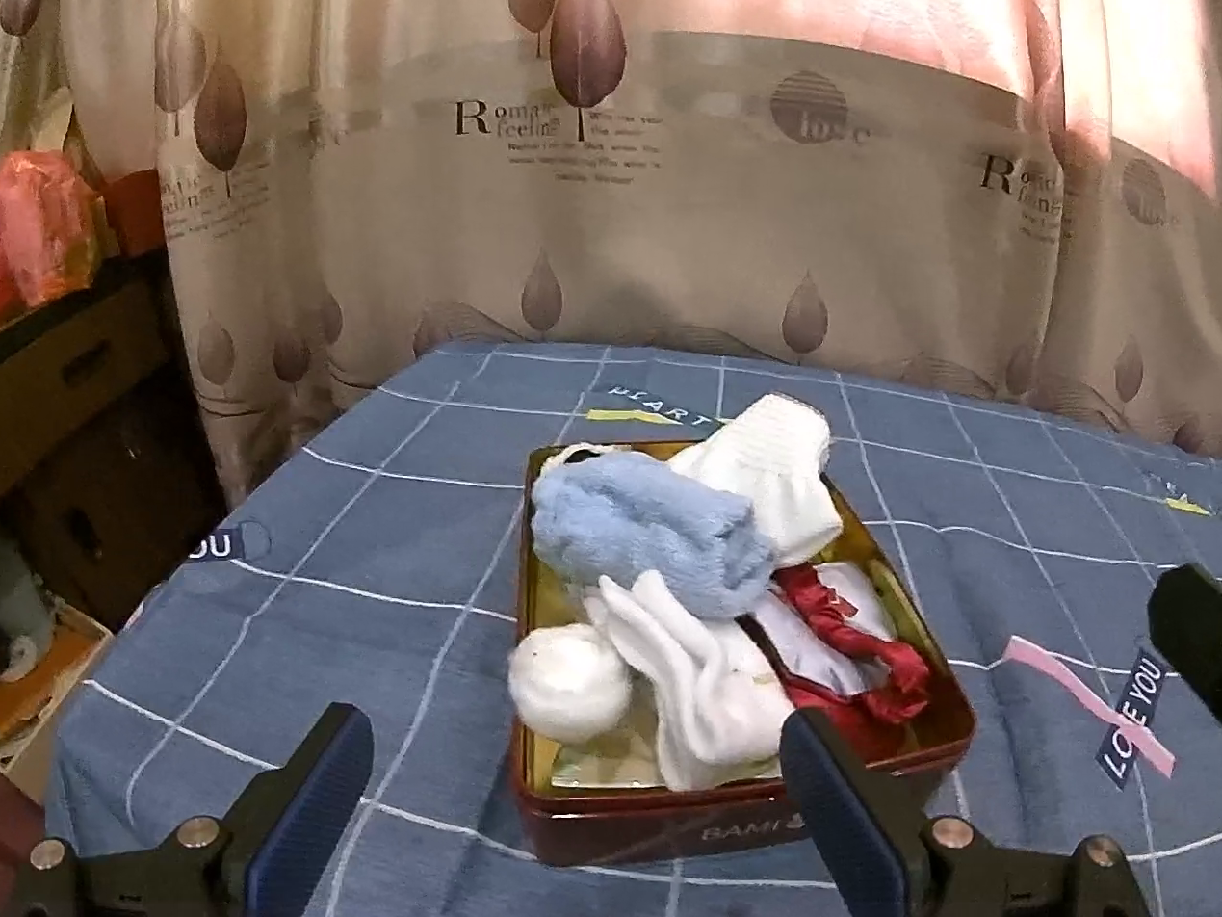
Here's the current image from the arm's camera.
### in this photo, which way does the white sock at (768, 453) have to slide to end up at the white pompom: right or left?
left

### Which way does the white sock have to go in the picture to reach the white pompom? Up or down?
down

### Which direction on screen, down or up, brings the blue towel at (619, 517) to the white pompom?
down

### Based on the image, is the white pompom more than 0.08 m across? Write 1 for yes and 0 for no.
0

